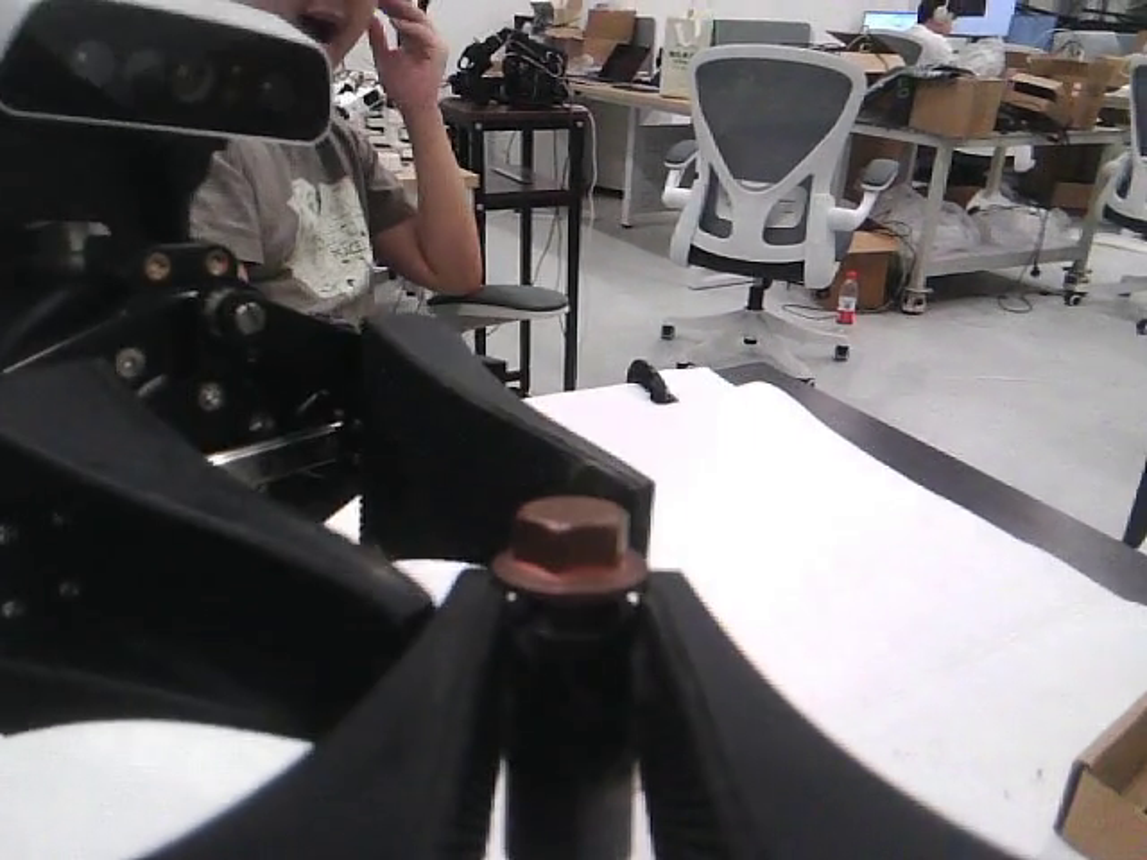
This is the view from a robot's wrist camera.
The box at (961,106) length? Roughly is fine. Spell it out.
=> thirty centimetres
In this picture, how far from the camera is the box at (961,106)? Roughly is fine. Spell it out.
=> three hundred six centimetres
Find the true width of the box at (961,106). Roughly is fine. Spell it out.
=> nineteen centimetres
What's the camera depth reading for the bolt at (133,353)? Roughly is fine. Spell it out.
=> sixteen centimetres
